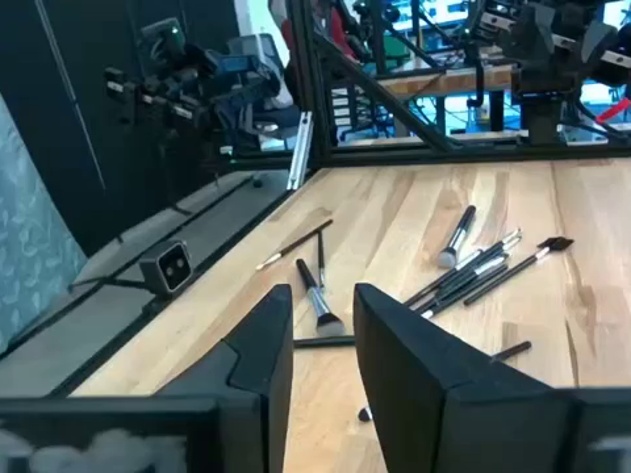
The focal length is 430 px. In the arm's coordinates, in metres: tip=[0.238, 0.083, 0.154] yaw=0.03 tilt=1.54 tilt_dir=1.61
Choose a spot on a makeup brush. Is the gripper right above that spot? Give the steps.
Makeup brush: pixel (556, 243)
Where the gripper would land: below the picture
Offset right in the picture ≈ 0.228 m
Offset up in the picture ≈ 0.299 m
Picture right, in the arm's axes = (cos(yaw), sin(yaw)) = (cos(0.03), sin(0.03)) = (1.000, 0.030)
Picture up, in the arm's axes = (-sin(yaw), cos(yaw)) = (-0.030, 1.000)
Move = offset right × picture right + offset up × picture up = 0.228 × (1.000, 0.030) + 0.299 × (-0.030, 1.000) = (0.219, 0.306) m
New position = tip + move = (0.238, 0.083) + (0.219, 0.306) = (0.457, 0.389) m
Distance to move = √(0.219² + 0.306²) = 0.376 m
Lined up (within 0.02 m)? 0.376 ≥ 0.02, so no
